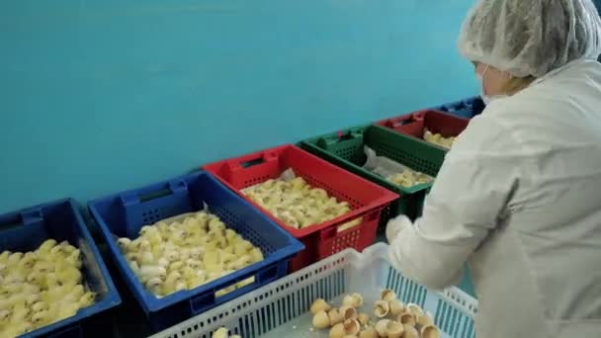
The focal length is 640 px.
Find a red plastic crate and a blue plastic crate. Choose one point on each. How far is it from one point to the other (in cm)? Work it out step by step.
Red plastic crate: pixel (317, 178), depth ≈ 197.1 cm
Blue plastic crate: pixel (184, 202), depth ≈ 183.0 cm
Gap in the image plane ≈ 39.3 cm
Depth gap = 197.1 - 183.0 = 14.1 cm
Total distance = √(gap in the image plane² + depth gap²) = √(39.3² + 14.1²) = 41.8 cm
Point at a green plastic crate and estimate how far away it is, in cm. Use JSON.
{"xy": [388, 148], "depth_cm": 218.0}
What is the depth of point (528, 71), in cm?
120.5
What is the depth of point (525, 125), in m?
1.149
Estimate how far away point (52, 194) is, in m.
1.645
